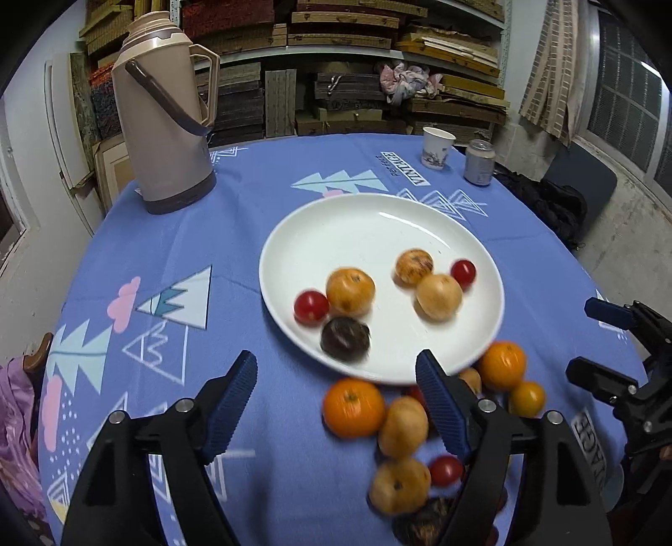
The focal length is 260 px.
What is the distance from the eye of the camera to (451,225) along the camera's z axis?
0.31m

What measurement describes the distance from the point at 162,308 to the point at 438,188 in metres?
0.48

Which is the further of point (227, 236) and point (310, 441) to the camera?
point (227, 236)

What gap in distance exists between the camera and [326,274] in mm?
276

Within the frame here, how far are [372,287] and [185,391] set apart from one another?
195 mm

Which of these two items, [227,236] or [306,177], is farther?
[306,177]

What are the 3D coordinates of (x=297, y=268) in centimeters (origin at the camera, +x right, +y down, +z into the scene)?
(-4.3, -1.9, 27.5)

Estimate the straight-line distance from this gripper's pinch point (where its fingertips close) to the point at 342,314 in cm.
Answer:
9.3

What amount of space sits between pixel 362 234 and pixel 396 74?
1.30m

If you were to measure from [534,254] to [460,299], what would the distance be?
0.23 meters

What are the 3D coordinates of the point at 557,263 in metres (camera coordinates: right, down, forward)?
(0.369, -0.039, 0.316)

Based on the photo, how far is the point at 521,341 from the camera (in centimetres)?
22.9

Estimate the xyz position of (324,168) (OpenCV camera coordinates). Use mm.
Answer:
(-25, -230, 470)

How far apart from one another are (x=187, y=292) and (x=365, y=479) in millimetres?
261

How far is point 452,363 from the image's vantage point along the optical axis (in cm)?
18.8

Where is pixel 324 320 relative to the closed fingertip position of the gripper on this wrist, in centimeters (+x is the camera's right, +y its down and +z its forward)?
(-1.1, -0.4, 10.1)

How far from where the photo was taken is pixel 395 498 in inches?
4.84

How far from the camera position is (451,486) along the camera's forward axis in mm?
141

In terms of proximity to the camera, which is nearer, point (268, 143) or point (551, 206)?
point (268, 143)

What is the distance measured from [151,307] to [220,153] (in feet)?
1.49

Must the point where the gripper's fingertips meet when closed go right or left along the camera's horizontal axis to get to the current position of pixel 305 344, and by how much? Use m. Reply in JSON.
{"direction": "left", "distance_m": 0.023}

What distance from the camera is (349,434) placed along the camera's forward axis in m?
0.16

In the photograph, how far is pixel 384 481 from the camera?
134mm

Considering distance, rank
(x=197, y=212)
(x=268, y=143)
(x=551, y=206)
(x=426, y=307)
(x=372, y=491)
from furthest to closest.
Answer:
(x=551, y=206)
(x=268, y=143)
(x=197, y=212)
(x=426, y=307)
(x=372, y=491)

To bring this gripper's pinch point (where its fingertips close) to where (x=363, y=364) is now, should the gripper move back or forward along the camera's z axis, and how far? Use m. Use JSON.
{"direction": "forward", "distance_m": 0.070}

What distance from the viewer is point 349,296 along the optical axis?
0.707 ft

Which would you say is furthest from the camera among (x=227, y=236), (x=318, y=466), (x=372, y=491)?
(x=227, y=236)
